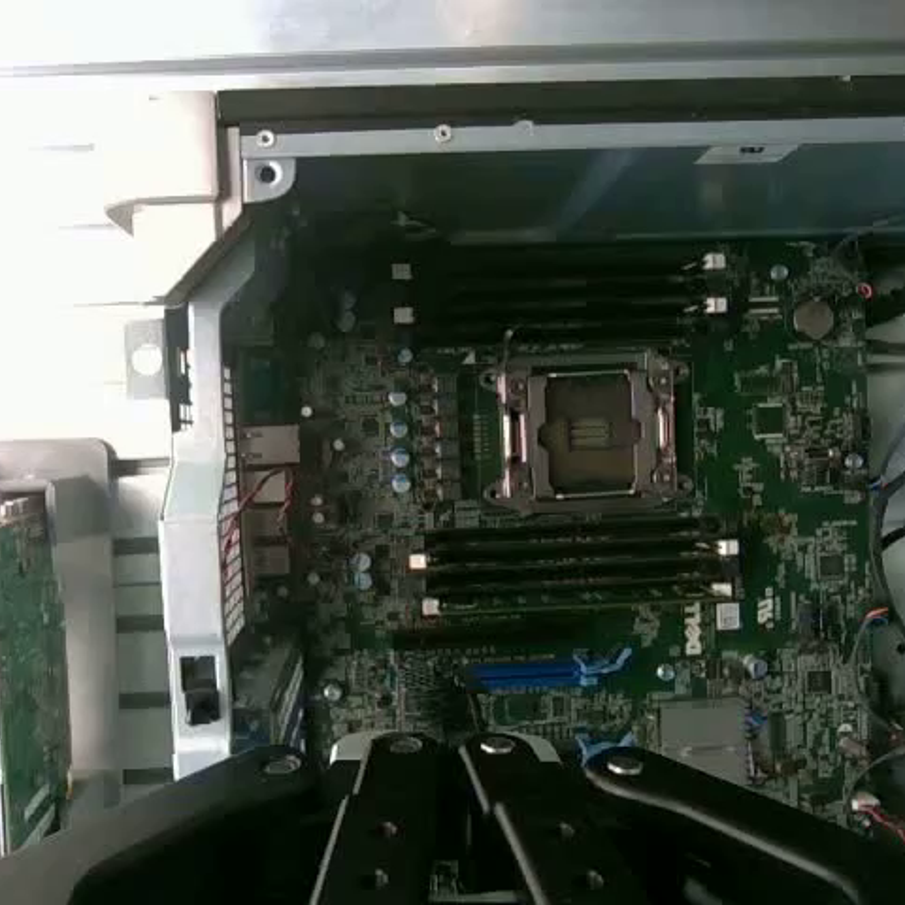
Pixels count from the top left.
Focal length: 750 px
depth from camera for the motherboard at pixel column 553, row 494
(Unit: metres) Maybe 0.358 m.
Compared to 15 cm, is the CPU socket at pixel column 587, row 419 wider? no
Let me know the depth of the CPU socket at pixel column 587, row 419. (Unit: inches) 14.2 in, roughly.
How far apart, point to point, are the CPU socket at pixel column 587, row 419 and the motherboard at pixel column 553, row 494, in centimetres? Roughly 4.0 cm in a straight line.
